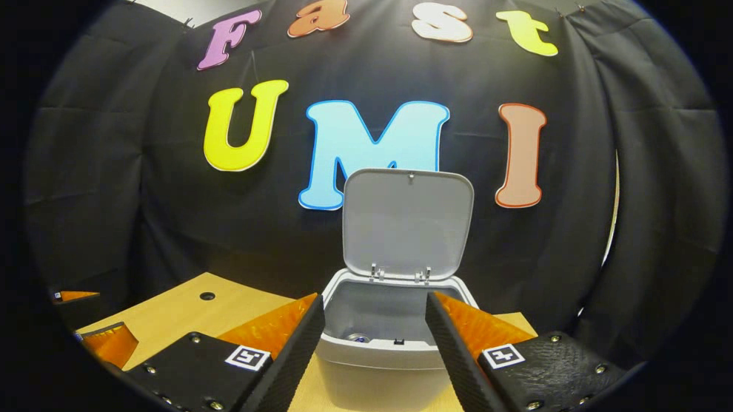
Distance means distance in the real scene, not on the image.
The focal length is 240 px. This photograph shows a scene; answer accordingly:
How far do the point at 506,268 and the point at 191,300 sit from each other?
3.075ft

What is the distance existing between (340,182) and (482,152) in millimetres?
345

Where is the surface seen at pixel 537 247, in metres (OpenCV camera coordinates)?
(0.478, 0.138, 0.528)

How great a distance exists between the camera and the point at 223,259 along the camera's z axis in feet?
2.211

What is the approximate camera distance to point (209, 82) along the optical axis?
1.904ft

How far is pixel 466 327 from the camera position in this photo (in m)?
0.096

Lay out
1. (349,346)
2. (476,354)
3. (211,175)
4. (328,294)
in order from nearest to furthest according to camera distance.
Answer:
(476,354) < (349,346) < (328,294) < (211,175)

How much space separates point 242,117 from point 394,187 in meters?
0.539

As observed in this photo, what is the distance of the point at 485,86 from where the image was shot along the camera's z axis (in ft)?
1.546

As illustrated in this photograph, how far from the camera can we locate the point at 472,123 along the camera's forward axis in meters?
0.488

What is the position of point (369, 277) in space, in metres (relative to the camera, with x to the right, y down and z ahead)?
(0.005, 0.132, 0.372)

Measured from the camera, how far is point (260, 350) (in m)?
0.069

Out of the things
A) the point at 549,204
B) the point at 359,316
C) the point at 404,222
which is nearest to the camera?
the point at 404,222

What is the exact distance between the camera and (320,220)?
1.908 ft

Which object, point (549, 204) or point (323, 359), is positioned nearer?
point (323, 359)

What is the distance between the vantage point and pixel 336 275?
0.357 metres

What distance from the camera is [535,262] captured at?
53.4 centimetres

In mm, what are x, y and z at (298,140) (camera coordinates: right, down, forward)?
(-172, -187, 559)

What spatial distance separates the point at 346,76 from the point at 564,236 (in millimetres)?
788

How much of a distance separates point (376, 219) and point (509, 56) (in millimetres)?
639

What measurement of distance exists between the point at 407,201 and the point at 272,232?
0.435 metres

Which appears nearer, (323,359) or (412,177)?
(323,359)

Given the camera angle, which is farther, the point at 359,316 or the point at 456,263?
the point at 359,316
